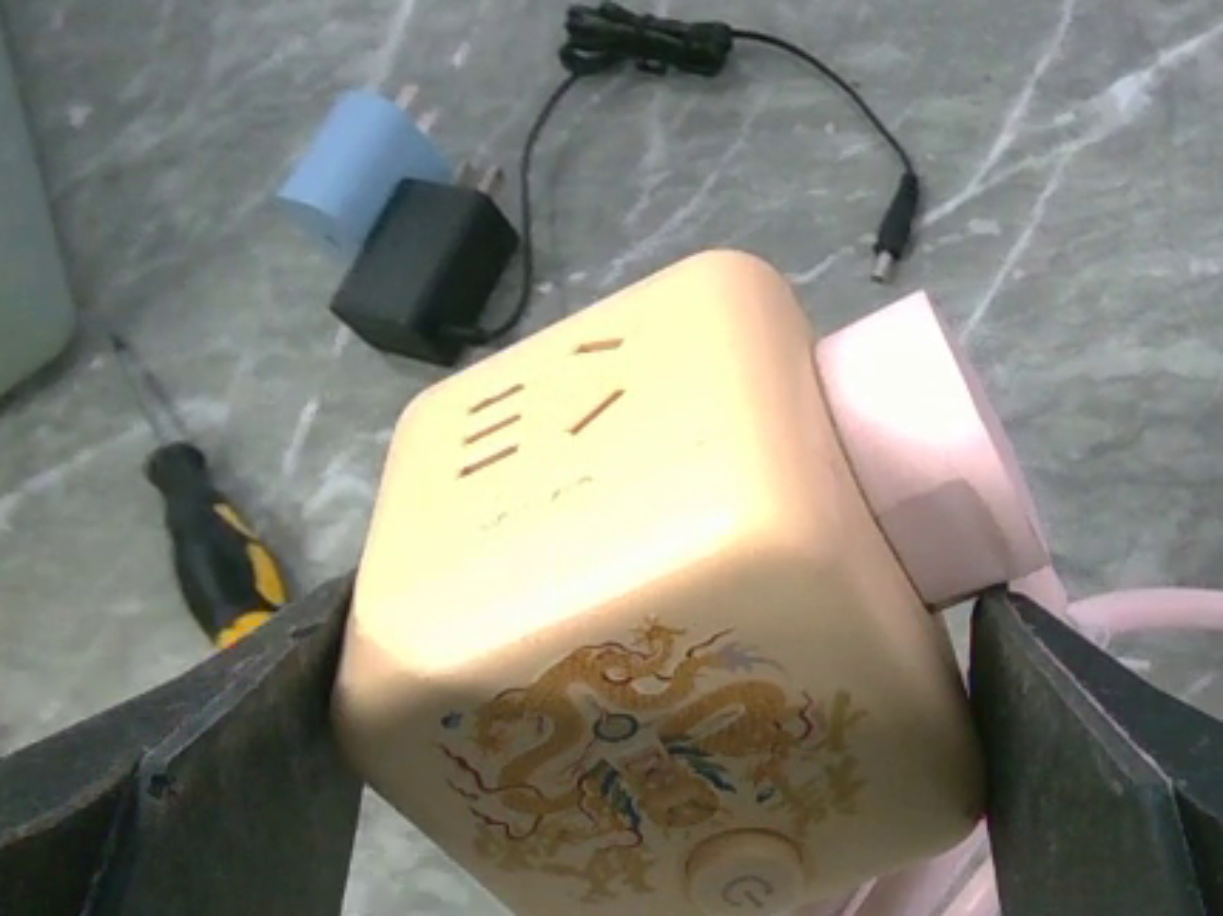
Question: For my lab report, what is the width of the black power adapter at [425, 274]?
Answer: Just about 40 mm.

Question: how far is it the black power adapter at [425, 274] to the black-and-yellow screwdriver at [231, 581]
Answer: It's about 102 mm.

